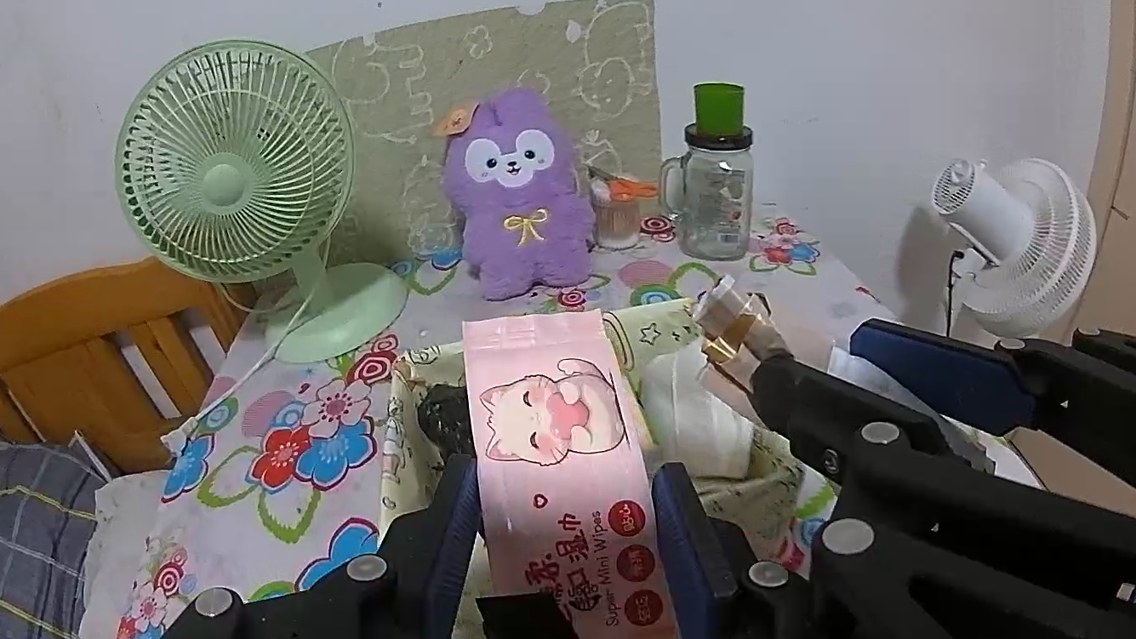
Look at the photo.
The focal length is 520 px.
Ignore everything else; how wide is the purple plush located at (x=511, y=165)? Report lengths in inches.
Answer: 4.9in
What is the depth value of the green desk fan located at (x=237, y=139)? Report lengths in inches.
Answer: 12.7in
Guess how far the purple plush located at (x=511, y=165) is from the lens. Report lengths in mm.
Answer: 505mm
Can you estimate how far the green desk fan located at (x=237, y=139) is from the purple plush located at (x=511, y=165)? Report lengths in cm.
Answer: 26.9cm
